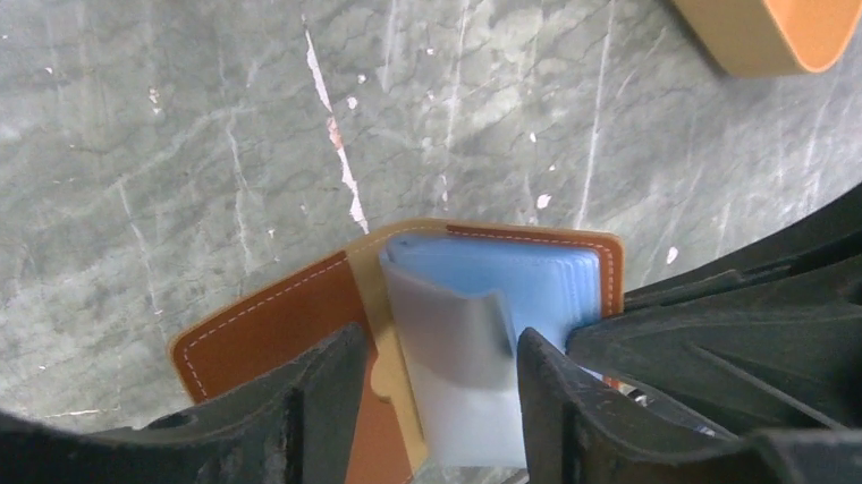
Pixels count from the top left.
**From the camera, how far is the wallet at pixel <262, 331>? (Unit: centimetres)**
13.8

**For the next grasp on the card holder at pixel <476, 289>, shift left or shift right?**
right

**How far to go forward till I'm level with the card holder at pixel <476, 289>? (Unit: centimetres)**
1.2

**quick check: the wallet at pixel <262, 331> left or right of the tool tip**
left

